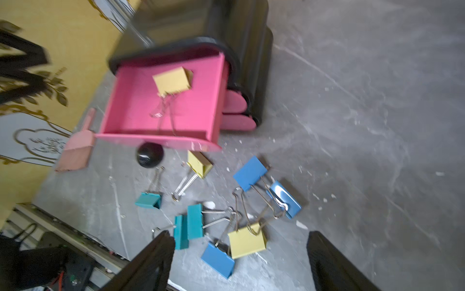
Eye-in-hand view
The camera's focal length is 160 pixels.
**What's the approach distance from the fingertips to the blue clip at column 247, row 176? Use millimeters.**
164mm more.

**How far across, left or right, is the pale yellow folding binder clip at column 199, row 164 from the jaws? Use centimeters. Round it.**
7cm left, more or less.

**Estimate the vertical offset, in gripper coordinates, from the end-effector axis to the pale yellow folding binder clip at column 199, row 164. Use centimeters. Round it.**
It's 8cm down.

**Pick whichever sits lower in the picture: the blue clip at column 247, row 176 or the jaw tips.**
In the picture, the jaw tips appear lower than the blue clip at column 247, row 176.

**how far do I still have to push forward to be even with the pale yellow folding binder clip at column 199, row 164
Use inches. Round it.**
The pale yellow folding binder clip at column 199, row 164: 8in.

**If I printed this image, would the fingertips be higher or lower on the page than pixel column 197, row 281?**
The fingertips are higher in the image.

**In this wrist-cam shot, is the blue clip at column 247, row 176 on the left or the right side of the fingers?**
Looks like right.

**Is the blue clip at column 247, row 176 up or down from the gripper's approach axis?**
Move down.

